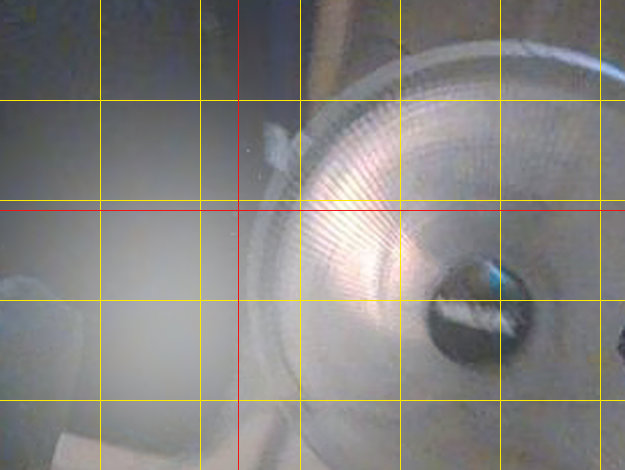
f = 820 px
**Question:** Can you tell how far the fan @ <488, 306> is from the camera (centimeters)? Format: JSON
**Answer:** {"result_cm": 69.4}

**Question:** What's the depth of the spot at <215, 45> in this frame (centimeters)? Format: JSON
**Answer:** {"result_cm": 69.9}

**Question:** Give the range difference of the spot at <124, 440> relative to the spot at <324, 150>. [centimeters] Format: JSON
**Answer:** {"result_cm": 16.4}

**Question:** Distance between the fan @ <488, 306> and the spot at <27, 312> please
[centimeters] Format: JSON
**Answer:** {"result_cm": 63.2}

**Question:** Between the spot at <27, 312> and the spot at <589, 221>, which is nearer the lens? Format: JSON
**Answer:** {"result": "spot at <27, 312>"}

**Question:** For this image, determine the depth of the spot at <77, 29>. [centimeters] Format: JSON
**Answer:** {"result_cm": 64.0}

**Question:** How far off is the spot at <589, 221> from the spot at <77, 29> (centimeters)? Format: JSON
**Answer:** {"result_cm": 44.9}

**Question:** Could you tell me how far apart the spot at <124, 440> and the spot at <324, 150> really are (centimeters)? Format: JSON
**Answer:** {"result_cm": 42.1}

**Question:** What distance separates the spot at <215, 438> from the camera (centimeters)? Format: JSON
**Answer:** {"result_cm": 98.1}

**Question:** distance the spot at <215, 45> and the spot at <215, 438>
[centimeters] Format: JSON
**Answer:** {"result_cm": 49.4}

